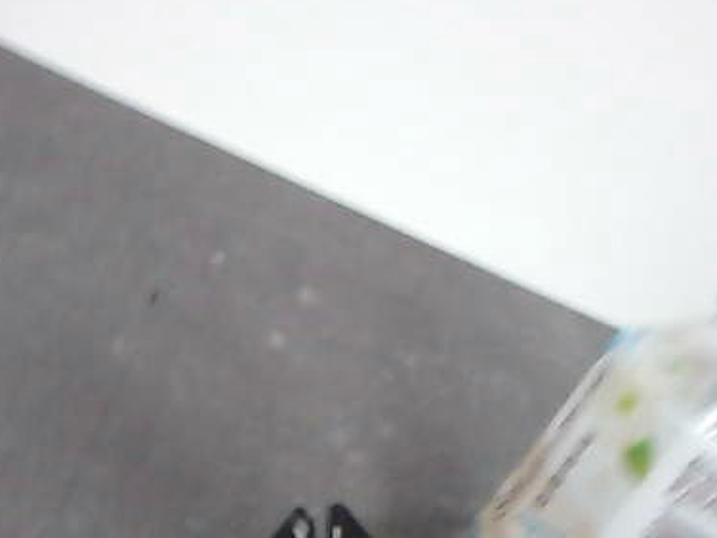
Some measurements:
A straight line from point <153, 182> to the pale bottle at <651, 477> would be 45cm long.
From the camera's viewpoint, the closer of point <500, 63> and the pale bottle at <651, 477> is the pale bottle at <651, 477>.
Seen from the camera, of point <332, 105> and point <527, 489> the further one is point <332, 105>.
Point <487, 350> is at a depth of 63cm.
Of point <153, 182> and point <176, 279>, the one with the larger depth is point <153, 182>.
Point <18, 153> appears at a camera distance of 55cm.
